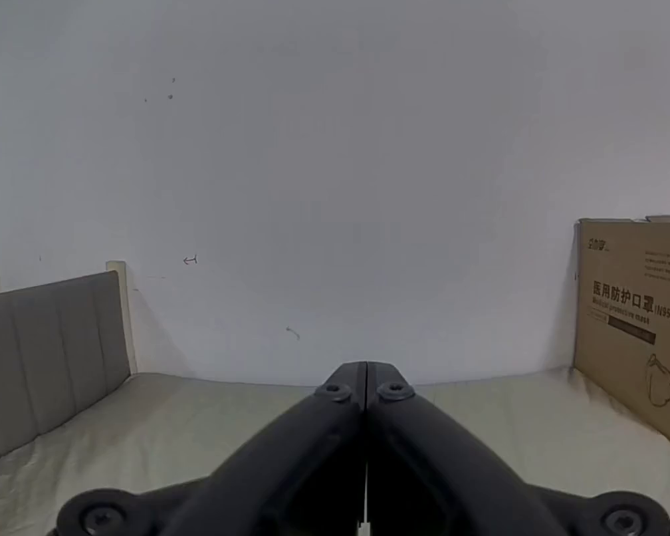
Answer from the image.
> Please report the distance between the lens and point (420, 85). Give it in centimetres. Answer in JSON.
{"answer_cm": 103.8}
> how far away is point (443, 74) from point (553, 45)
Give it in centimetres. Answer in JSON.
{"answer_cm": 42.9}
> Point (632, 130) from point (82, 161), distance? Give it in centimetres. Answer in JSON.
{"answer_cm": 200.2}
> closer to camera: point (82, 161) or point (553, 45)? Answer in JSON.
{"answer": "point (553, 45)"}
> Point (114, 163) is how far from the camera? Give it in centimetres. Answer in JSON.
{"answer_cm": 116.1}
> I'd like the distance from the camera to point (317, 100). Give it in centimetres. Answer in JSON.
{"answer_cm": 107.4}
